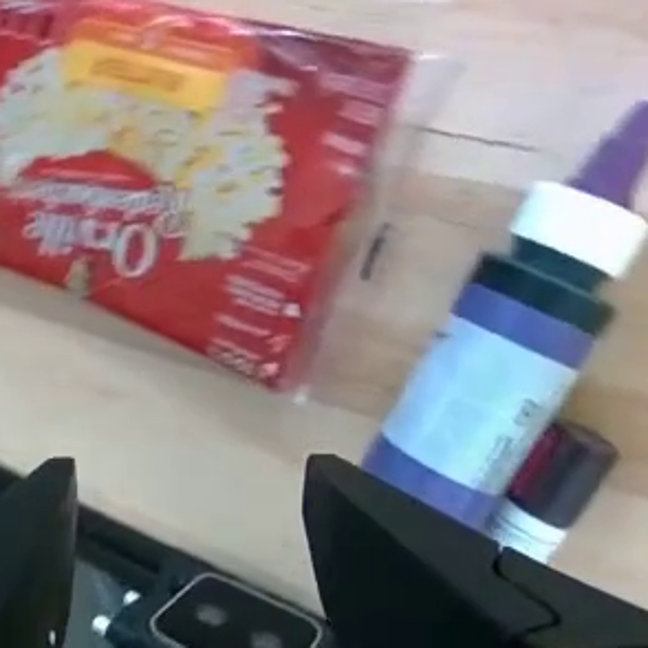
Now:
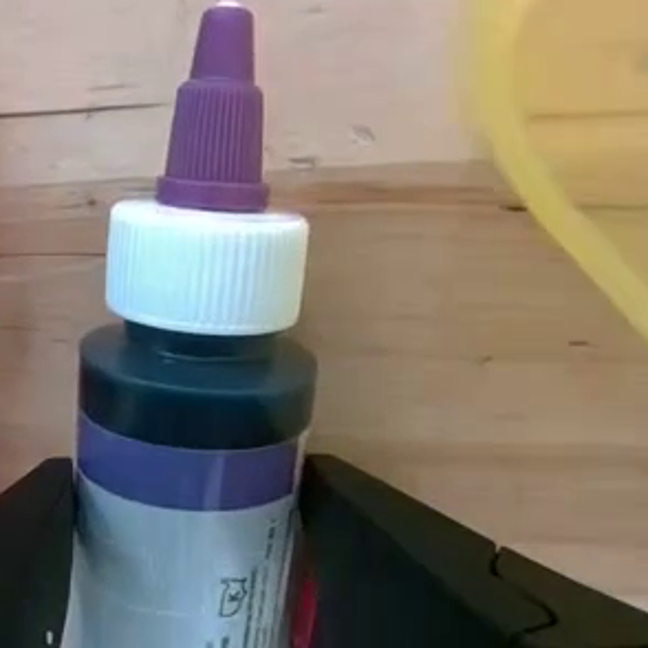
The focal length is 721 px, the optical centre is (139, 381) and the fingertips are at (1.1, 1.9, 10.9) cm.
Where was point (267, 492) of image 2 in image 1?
[571, 361]
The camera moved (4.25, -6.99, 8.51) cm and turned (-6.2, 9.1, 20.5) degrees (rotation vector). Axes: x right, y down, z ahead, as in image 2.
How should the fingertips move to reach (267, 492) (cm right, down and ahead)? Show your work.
In image 1: (571, 361)
Lens distortion: small
Without the rotation = (571, 361) rotated by (6.2, -9.1, -20.5) degrees = (391, 165)
Disparity in y = 165 - 492 = -327 px
Pixels from centre = 165 - 381 = -216 px
Depth = (focal length · move down - pixels from centre · move ahead) / disparity = (721 · (-6.99) - (-216) · 8.51) / (-327) = (-5039.79 - (-1838.16)) / (-327) = -3201.63 / (-327) = 9.8 cm
Right of the camera = (x - centre x) · depth / focal length = (267 - 139) · 9.8 / 721 = 1.7 cm
Down from the camera = (y - centre y) · depth / focal length = (492 - 381) · 9.8 / 721 = 1.5 cm
From the fingertips = (right, down, depth) - fingertips = (1.7, 1.5, 9.8) - (1.1, 1.9, 10.9) = (0.6, -0.4, -1.1) cm
Would closing now pinch that exact spot? yes
